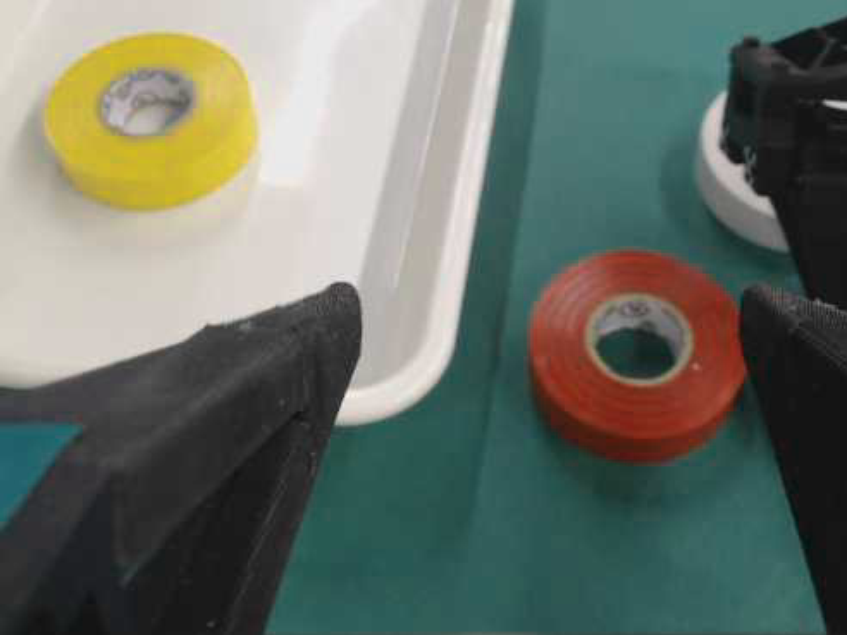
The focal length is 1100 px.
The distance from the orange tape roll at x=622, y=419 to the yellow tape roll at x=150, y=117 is 220 mm.
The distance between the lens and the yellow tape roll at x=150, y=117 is 425 mm.
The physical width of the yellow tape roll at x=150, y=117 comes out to 73 mm.
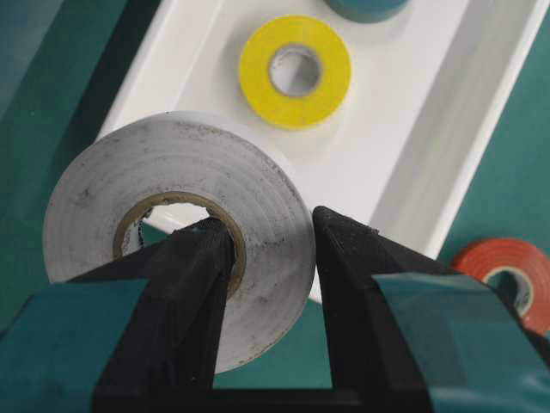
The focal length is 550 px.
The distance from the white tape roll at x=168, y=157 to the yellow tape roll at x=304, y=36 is 250 mm.
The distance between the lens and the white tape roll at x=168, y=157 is 136 mm.
